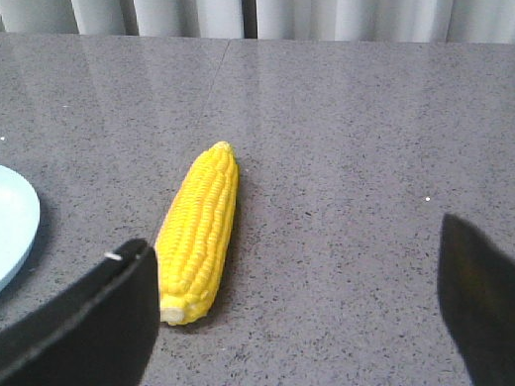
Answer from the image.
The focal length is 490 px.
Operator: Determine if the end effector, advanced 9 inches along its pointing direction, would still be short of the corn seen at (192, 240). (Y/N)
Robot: N.
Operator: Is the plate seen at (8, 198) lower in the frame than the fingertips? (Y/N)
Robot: N.
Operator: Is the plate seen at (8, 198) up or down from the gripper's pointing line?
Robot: down
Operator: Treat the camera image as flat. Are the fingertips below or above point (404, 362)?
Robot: Above.
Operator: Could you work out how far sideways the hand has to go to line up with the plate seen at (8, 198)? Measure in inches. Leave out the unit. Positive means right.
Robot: -9.5
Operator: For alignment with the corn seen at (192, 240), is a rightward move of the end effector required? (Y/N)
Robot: N.
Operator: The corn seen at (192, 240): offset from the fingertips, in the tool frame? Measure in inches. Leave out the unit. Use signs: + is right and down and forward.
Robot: -2.8, 4.2, 7.1
